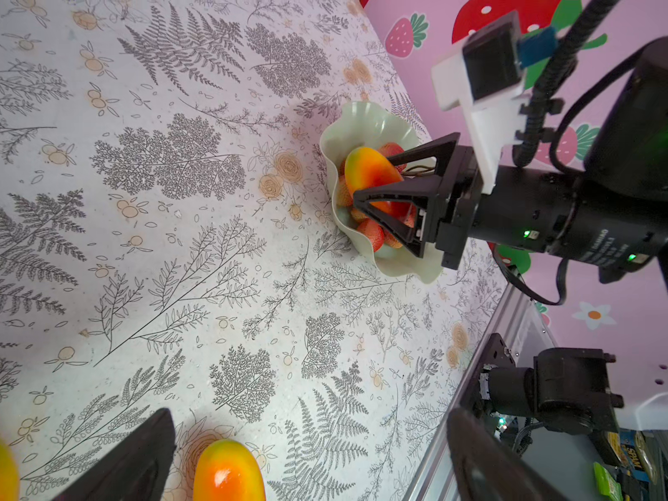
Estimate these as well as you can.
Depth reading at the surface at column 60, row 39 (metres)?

0.232 m.

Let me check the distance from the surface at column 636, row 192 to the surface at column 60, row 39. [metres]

0.435 m.

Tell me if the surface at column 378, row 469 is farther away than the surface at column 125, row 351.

Yes.

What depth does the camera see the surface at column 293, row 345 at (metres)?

0.278 m.

